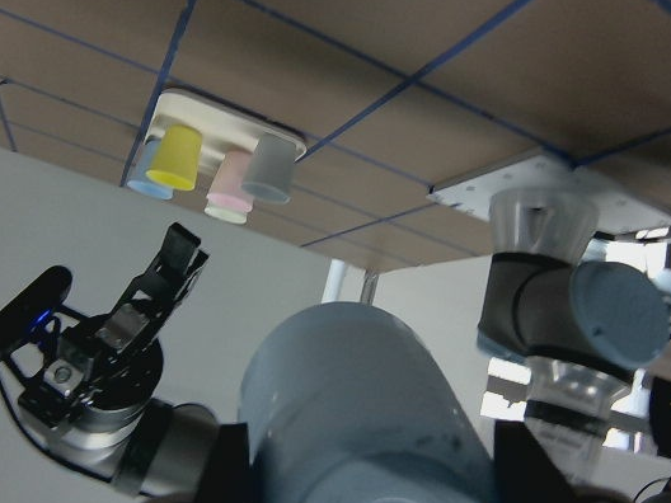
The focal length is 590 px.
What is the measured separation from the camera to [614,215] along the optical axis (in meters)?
0.843

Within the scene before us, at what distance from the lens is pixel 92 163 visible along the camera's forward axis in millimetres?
1261

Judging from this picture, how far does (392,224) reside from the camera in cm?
118.0

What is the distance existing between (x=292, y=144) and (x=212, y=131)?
136 millimetres

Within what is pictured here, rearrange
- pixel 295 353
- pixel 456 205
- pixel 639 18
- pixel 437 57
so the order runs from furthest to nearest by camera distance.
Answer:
pixel 456 205 → pixel 437 57 → pixel 639 18 → pixel 295 353

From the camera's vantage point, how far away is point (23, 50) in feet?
2.567

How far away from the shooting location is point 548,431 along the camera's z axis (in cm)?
65.3

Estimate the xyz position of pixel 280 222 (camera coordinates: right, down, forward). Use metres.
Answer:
(-0.130, -0.067, 1.382)

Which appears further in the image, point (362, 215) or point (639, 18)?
point (362, 215)

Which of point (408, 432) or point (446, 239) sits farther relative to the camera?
point (446, 239)

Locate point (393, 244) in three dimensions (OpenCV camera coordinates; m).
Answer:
(0.130, -0.016, 1.335)

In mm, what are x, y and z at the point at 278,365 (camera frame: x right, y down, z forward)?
(-16, 33, 172)

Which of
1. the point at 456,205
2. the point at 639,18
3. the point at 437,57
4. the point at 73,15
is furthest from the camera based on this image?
the point at 456,205

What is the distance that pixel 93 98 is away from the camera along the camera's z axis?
0.893 meters

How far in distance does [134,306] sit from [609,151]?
0.551 m

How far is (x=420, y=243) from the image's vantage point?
49.98 inches

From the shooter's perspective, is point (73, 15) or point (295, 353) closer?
point (295, 353)

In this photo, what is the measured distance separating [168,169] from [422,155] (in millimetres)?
387

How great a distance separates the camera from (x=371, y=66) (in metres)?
0.627

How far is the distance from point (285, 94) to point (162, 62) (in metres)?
0.158

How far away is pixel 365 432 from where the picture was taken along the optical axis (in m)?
0.129

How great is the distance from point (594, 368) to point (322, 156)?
48.5cm

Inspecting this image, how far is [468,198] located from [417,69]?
33.7 centimetres
